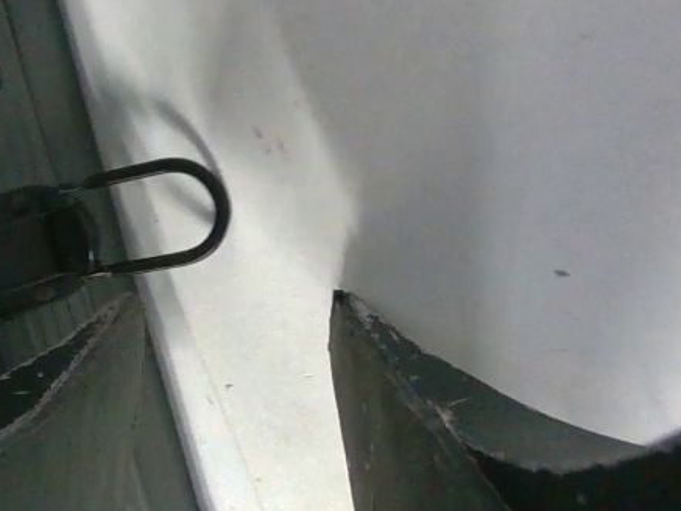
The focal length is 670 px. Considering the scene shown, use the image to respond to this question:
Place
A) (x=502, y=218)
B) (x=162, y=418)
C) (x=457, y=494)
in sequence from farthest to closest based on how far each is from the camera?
(x=162, y=418) → (x=502, y=218) → (x=457, y=494)

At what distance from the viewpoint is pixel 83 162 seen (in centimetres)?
19.9

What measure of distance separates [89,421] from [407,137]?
0.250 feet

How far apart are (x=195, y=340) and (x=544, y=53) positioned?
13.4 cm

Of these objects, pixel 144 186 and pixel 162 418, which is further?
pixel 162 418

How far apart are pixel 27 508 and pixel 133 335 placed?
0.062 meters

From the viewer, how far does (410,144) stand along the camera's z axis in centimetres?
12.9

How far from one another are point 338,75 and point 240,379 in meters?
0.096

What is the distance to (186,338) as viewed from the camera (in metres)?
0.207

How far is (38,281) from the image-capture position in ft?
0.563

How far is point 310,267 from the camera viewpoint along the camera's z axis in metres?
0.158

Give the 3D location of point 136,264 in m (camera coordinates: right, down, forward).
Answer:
(-0.058, 0.003, 0.185)

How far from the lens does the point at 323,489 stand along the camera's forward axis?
0.180 meters

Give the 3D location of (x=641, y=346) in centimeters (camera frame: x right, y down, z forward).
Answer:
(4.6, 1.4, 11.2)

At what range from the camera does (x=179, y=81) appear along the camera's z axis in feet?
0.560

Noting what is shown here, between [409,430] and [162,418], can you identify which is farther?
[162,418]

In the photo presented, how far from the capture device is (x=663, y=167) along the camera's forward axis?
0.102m

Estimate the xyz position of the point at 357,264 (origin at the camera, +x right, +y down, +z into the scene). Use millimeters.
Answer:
(3, 2, 148)

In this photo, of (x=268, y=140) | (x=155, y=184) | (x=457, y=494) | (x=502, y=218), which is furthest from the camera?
(x=155, y=184)

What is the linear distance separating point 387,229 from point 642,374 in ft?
0.169

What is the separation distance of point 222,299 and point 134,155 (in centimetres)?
5.2

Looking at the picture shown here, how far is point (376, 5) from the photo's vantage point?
0.409 feet

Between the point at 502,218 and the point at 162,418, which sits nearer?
the point at 502,218
